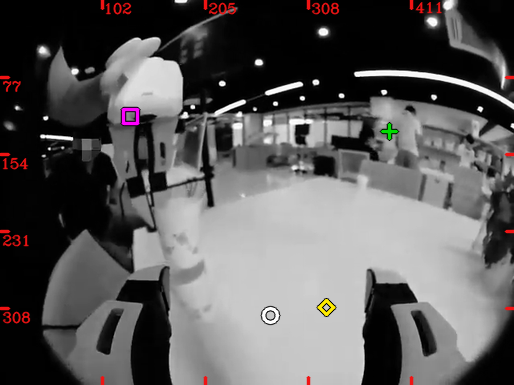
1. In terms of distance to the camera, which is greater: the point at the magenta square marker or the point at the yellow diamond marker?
the point at the yellow diamond marker
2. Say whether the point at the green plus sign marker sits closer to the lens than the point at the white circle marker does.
no
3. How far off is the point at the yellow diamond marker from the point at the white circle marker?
about 9.9 centimeters
